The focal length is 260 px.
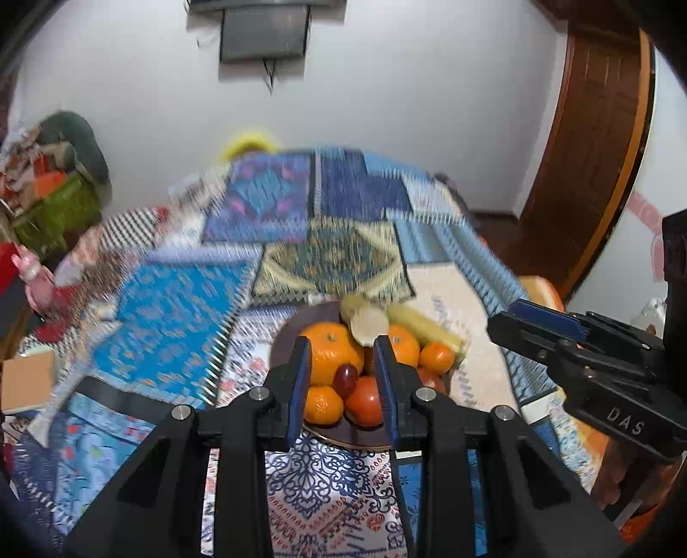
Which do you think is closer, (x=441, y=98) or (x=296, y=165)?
(x=296, y=165)

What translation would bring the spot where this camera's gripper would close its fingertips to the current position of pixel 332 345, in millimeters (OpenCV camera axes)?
(-11, 26, 98)

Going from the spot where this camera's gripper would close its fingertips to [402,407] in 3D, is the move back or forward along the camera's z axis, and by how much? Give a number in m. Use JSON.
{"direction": "back", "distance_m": 0.054}

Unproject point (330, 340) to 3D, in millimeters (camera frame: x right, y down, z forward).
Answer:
(-13, 57, 233)

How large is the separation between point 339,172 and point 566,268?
1.837 m

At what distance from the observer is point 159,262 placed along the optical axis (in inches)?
15.28

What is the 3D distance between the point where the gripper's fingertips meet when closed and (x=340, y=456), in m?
0.139

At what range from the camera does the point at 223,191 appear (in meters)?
0.478

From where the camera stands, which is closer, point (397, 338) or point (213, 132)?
point (397, 338)

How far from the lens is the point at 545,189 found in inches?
62.17

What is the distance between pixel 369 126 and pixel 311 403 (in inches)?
55.94

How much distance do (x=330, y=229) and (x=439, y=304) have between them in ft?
0.758

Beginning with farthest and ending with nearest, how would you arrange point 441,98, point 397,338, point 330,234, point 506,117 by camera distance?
1. point 506,117
2. point 441,98
3. point 330,234
4. point 397,338

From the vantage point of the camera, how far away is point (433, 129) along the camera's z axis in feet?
4.423

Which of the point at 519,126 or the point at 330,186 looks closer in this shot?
the point at 330,186

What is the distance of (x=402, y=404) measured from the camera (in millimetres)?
77

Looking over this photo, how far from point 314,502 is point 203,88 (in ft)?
4.806

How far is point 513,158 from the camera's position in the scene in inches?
62.64

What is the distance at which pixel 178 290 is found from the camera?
348 millimetres

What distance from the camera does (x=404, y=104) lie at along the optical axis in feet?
3.957

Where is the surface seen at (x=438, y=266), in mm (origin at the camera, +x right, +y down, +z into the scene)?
(160, -18, 431)

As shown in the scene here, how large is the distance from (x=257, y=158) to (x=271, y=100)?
0.775 metres

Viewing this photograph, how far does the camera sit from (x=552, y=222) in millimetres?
1550

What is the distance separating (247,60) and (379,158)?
874 millimetres

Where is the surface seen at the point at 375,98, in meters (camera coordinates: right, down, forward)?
(0.163, -0.945, 1.156)

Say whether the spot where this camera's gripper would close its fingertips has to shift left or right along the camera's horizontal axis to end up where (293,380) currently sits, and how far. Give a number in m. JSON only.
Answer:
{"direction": "left", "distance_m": 0.018}

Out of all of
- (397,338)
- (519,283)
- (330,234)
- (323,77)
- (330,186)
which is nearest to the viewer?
(397,338)
